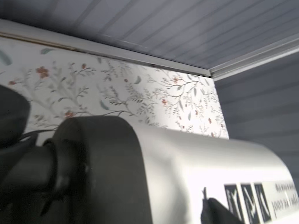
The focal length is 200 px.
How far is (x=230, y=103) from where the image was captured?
2.587ft

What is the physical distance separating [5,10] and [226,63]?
0.698 meters

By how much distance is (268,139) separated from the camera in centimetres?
72.3

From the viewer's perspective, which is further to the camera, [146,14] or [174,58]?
[174,58]

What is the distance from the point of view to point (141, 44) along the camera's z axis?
0.468m

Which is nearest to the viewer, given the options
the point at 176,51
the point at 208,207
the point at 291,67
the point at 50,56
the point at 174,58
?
the point at 208,207

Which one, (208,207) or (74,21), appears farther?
(74,21)

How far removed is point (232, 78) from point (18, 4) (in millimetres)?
720

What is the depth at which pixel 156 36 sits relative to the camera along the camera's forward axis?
17.54 inches

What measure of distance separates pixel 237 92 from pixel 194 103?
245 millimetres

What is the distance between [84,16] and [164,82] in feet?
0.865

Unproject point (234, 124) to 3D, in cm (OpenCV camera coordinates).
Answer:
(28.7, 3.8, 78.4)

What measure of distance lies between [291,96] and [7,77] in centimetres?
75.1

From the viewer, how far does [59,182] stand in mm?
80

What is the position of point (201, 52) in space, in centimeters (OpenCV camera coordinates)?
(14.1, -16.5, 60.3)

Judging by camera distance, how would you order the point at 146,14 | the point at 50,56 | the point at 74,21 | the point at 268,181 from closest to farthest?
the point at 268,181
the point at 50,56
the point at 74,21
the point at 146,14

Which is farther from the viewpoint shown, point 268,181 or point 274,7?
point 274,7

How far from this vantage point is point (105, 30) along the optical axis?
37.2 centimetres

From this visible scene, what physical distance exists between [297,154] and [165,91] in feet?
1.445

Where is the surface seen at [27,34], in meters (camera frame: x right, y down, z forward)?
(-0.195, -0.118, 0.274)

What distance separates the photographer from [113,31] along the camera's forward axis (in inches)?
15.05

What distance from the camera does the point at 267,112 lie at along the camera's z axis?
0.722 m

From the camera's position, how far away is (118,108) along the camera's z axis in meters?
0.380
